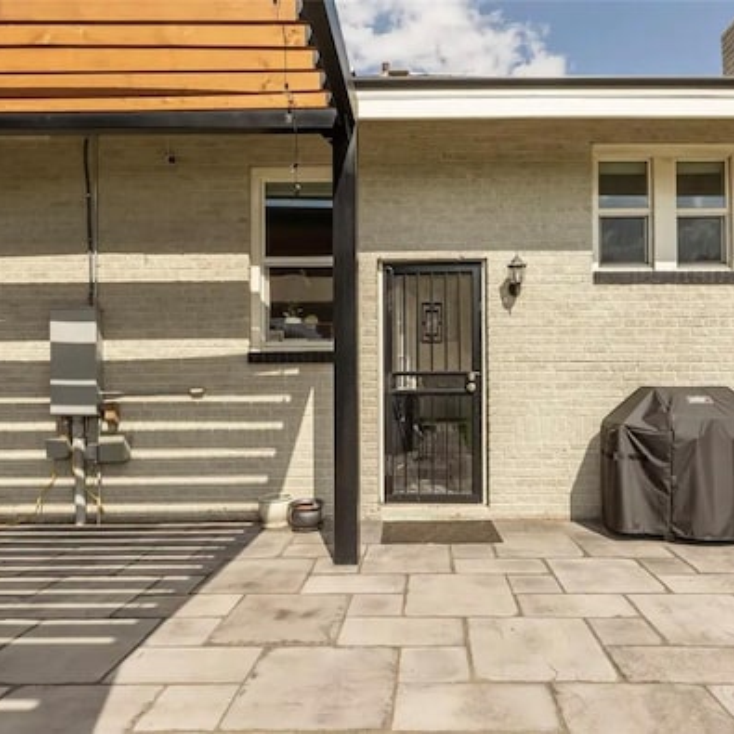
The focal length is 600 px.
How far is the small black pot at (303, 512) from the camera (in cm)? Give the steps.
Edge pixels: (287, 514), (323, 514)
Actual size ≈ 28.6 cm
Size in pixels = 323 - 287 = 36 px
Distance = focal length × actual size / size in pixels = 600 × 28.6 / 36 = 476.7 cm
